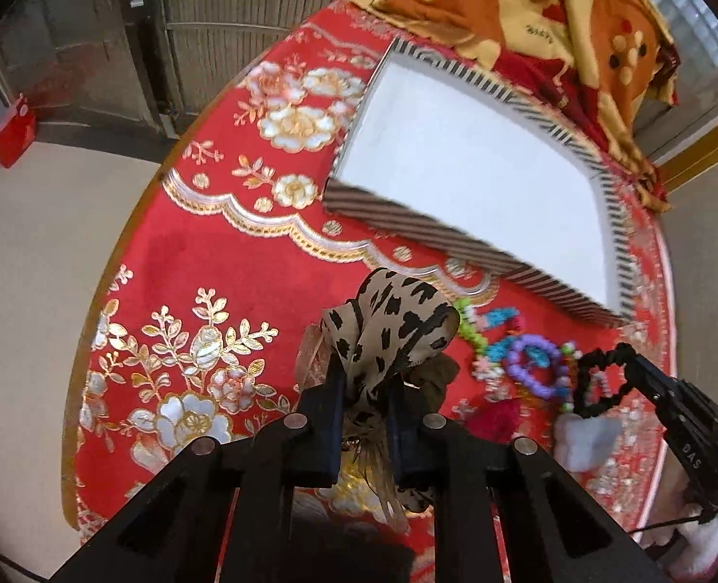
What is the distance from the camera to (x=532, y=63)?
0.335 m

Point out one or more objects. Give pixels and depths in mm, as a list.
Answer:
- leopard bow [395, 326]: 92 mm

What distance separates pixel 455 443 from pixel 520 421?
180 mm

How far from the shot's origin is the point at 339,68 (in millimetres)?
251

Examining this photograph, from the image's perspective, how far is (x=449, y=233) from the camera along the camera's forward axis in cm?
18.4

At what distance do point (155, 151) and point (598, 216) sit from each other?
4.877ft

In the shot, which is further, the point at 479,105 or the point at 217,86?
the point at 217,86

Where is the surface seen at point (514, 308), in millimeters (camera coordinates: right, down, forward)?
(126, 14, 221)

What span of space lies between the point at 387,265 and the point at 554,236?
18.9 centimetres

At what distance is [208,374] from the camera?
15.9 centimetres

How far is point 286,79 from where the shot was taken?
8.85 inches

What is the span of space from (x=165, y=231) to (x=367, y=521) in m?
0.233

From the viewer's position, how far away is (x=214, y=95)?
83.0cm

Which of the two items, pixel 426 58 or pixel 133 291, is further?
pixel 426 58

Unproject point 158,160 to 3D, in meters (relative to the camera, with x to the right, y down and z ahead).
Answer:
(-0.863, -0.561, 0.989)

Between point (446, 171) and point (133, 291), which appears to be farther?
point (446, 171)

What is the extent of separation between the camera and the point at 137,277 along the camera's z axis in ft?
0.500

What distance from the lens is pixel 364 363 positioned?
9.7 cm
